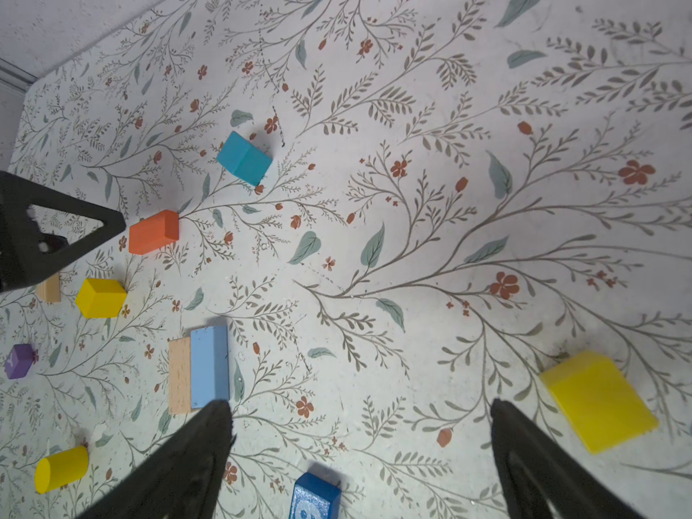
Tell which is farther away: the long tan brick at (179, 375) or the surface at (354, 329). The long tan brick at (179, 375)
Measure how far the long tan brick at (179, 375) and the surface at (658, 392) are from each other. I need it in millimeters. A rough figure will do. 329 mm
I need the actual distance from the light blue brick at (209, 366) to the surface at (641, 79), not the on-screen one. I need it in millimeters. A rough figure will do. 349 mm
Assess if the surface at (370, 300) is at a larger distance from the camera than the light blue brick at (209, 366). No
